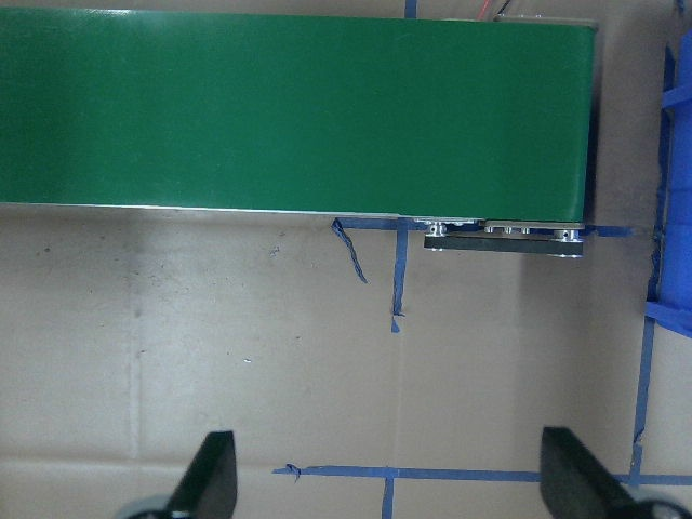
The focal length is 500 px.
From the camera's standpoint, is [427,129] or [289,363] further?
[289,363]

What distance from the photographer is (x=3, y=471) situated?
19.16 inches

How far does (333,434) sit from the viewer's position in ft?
1.585

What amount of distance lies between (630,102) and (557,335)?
0.734ft

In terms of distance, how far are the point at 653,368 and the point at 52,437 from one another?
0.581 meters

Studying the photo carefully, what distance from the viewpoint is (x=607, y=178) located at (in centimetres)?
46.1

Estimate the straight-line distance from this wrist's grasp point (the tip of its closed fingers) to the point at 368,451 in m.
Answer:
0.349

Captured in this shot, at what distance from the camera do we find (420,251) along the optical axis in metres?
0.467

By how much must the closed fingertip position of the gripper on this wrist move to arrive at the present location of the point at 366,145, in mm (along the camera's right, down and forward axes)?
(2, -146, 231)

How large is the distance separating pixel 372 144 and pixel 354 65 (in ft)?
0.201

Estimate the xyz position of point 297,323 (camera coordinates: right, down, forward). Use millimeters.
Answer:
(-47, 61, 474)

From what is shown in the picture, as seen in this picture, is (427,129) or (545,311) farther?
(545,311)

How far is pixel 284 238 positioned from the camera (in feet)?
1.530

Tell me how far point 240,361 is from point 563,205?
315mm

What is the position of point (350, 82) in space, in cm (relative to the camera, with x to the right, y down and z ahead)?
(0.2, -13.6, 38.7)

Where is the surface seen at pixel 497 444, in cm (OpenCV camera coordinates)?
(14.4, 17.9, 48.4)

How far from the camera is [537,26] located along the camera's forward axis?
382 mm

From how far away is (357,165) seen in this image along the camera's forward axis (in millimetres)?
392

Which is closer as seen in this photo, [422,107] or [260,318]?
[422,107]

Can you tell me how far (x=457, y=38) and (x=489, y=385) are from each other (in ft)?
1.011

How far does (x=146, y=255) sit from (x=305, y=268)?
14.8 centimetres

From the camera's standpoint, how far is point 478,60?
1.264 ft

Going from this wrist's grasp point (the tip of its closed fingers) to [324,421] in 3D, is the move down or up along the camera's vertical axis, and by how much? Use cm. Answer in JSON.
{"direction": "down", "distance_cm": 9.7}

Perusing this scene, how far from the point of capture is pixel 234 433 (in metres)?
0.483

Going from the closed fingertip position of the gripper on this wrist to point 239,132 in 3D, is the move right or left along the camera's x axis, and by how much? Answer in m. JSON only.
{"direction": "left", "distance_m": 0.096}
